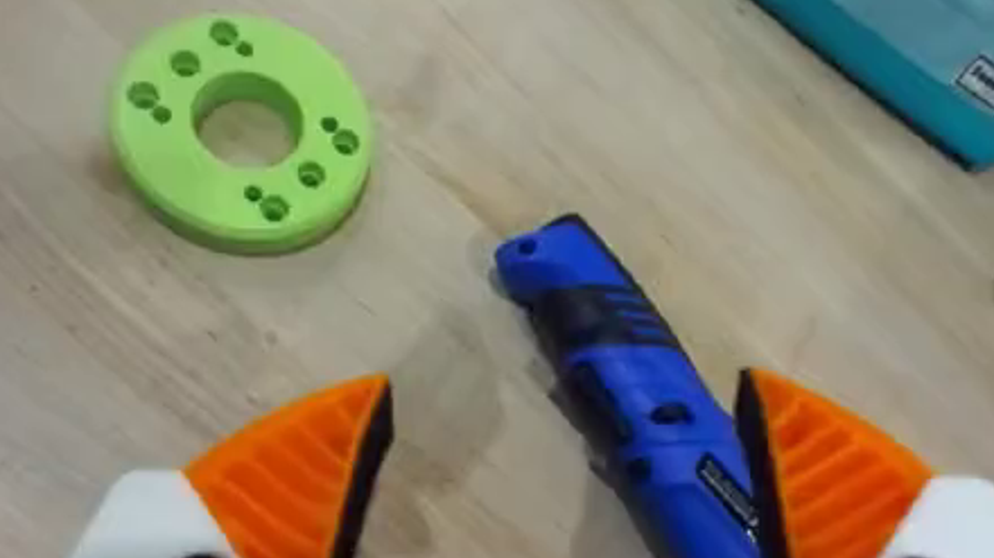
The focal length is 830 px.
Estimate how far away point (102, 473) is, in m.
0.270
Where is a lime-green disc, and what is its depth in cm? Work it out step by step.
Location: (224, 57)
Endpoints: (114, 134), (371, 134)
Size in the image = 371 - 114 = 257 px
Actual size ≈ 8.7 cm
Depth = focal length * actual size / size in the image = 830 * 8.7 / 257 = 28.1 cm
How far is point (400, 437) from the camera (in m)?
0.309
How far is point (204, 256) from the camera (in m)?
0.298
